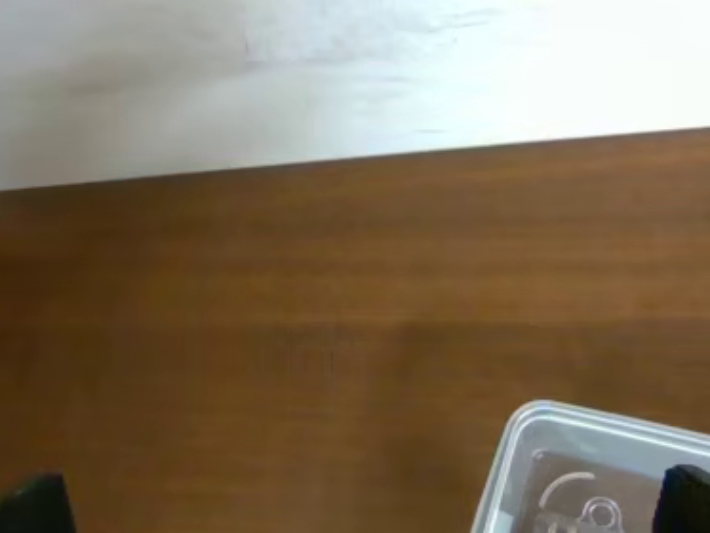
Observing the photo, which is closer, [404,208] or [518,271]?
[518,271]

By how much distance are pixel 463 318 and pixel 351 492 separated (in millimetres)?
145

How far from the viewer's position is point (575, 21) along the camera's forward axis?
38.1cm

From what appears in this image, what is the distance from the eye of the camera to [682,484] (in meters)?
0.087

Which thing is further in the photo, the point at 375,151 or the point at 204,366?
the point at 375,151

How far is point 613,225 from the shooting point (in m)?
0.444

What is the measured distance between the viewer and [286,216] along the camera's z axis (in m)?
0.537

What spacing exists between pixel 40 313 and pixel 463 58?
0.438 meters

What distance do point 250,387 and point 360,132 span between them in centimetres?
22.3

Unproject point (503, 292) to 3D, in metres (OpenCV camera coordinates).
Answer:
(0.108, 0.019, 0.448)

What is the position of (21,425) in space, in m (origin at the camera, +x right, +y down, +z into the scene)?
(-0.285, 0.136, 0.530)

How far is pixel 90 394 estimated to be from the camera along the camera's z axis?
0.522 m

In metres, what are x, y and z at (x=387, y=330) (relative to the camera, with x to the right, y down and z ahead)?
(0.024, 0.048, 0.463)

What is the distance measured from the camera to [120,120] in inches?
20.82

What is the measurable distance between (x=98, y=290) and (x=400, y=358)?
11.61 inches

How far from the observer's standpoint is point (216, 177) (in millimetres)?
580

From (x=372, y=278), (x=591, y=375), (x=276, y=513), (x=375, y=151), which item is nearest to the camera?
(x=591, y=375)

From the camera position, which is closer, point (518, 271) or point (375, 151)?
point (518, 271)

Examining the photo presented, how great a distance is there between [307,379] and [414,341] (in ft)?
0.282

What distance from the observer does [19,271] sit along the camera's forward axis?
608mm

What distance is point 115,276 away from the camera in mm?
567

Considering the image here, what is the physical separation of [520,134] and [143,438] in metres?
0.384

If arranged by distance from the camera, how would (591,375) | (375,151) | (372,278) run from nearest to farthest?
(591,375)
(372,278)
(375,151)
